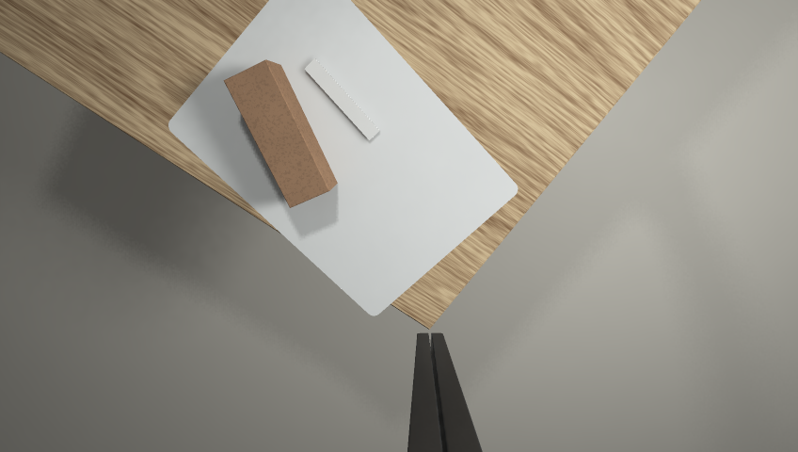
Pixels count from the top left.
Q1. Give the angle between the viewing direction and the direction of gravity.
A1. 16°

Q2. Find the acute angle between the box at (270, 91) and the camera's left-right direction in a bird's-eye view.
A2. 67°

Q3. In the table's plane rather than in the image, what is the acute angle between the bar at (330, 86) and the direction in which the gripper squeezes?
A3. 48°

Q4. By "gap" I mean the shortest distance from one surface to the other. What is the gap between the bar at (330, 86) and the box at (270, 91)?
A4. 2.0 cm

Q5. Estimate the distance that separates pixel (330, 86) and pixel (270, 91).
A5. 6.4 cm

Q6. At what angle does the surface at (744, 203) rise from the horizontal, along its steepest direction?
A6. 0°

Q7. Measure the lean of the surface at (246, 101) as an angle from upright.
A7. 90°

